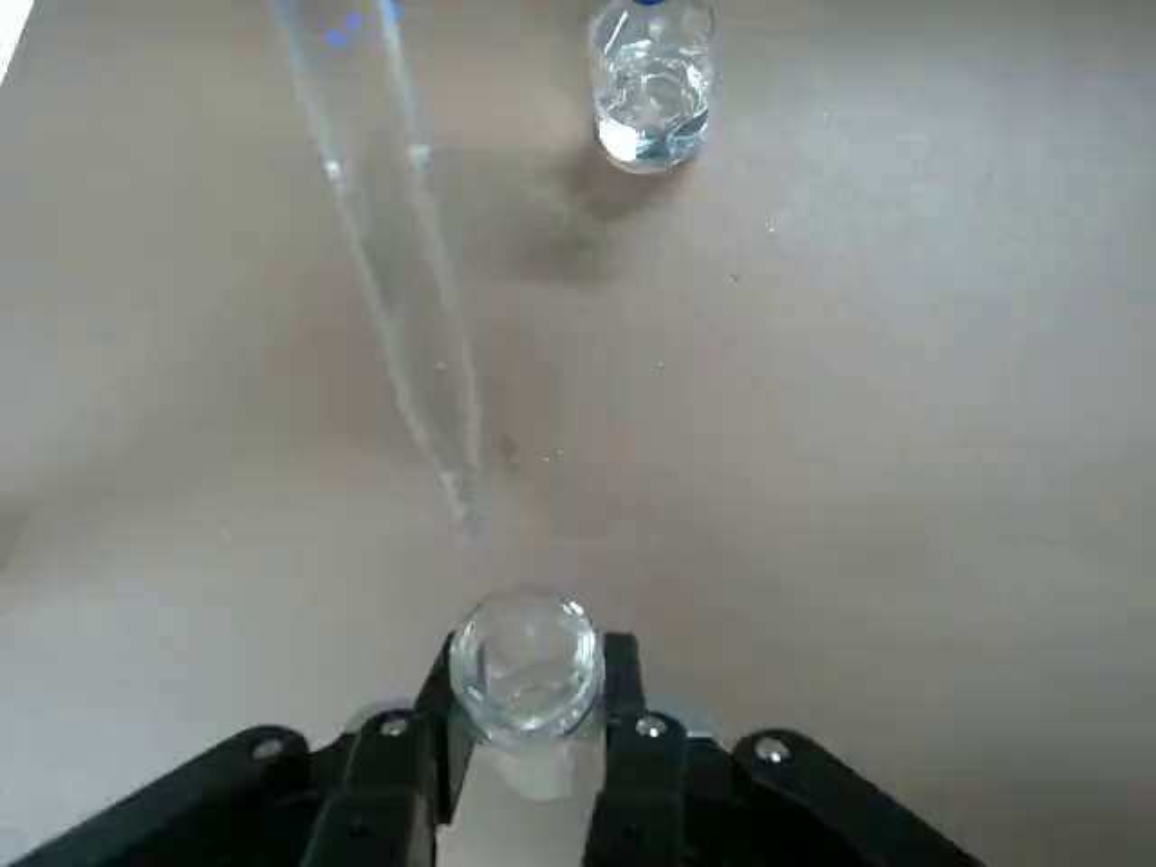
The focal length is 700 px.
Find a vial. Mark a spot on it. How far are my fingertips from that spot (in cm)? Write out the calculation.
Where the fingertips would meet: at (544, 670), depth ≈ 15.6 cm
Vial: at (526, 667), depth ≈ 12.9 cm
Forward = object depth − fingertip depth = 12.9 − 15.6 = -2.7 cm
Right of the fingertips ≈ -0.2 cm
Down from the fingertips ≈ -0.9 cm
Total distance = √(forward² + right² + down²) = √((-2.7)² + (-0.2)² + (-0.9)²) = 2.9 cm
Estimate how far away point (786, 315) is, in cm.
32.7
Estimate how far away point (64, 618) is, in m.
0.330
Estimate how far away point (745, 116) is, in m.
0.355
